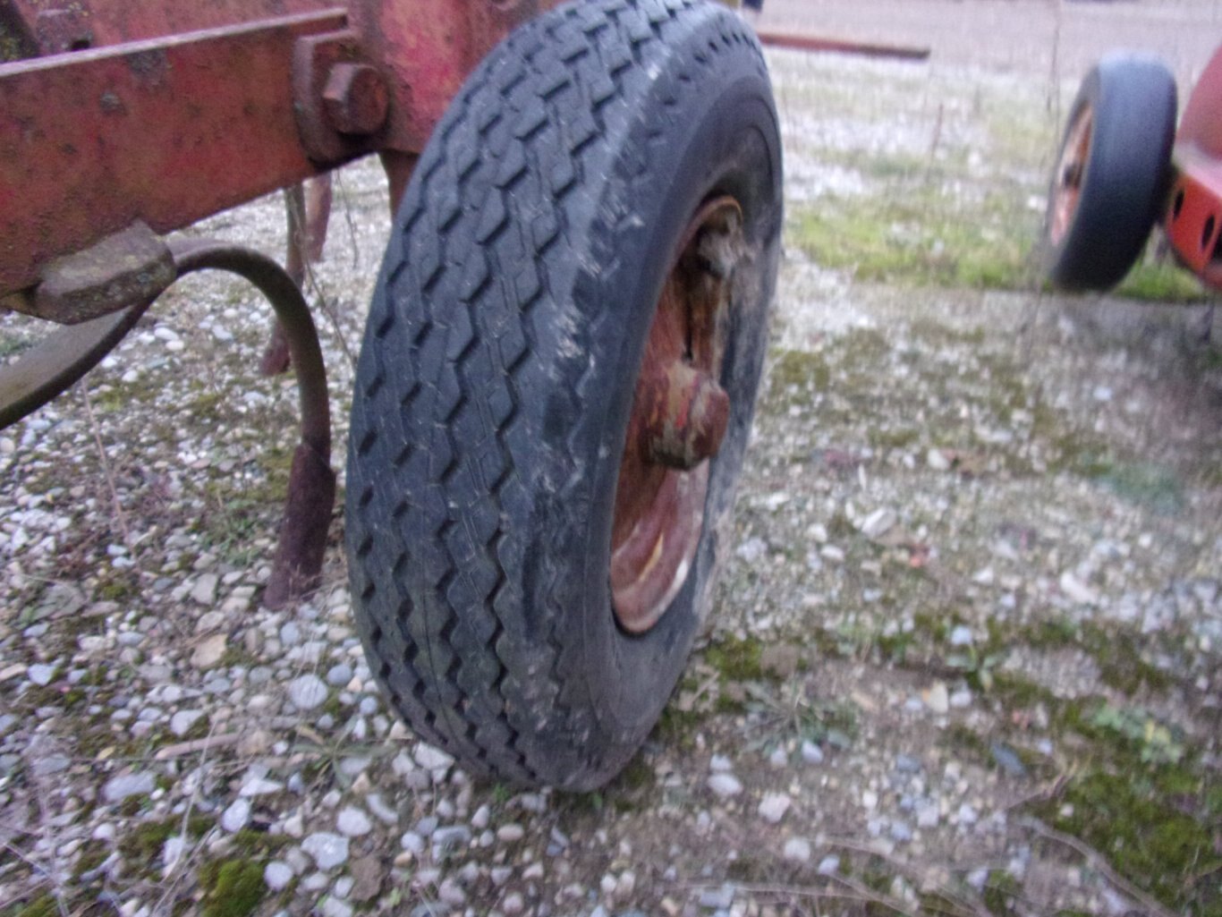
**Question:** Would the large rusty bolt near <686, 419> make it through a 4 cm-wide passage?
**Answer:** nope

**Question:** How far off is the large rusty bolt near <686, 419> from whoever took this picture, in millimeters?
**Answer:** 1107 mm

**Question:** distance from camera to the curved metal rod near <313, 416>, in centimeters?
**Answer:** 141.6 cm

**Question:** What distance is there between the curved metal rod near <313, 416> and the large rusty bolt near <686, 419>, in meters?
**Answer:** 0.488 m

